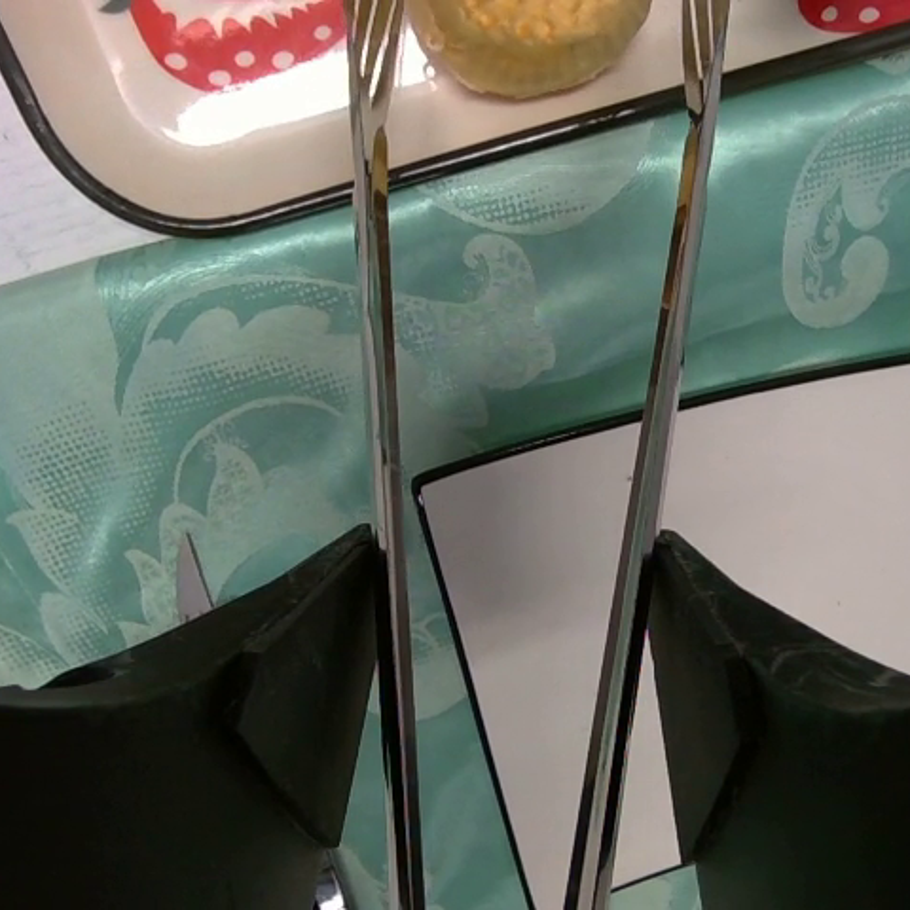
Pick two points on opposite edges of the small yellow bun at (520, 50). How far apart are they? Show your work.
Physical size ≈ 5.9 cm
Endpoints: (423, 50), (624, 50)
Size in the image = 624 - 423 = 201 px
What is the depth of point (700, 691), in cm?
9.7
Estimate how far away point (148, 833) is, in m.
0.063
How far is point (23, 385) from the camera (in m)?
0.230
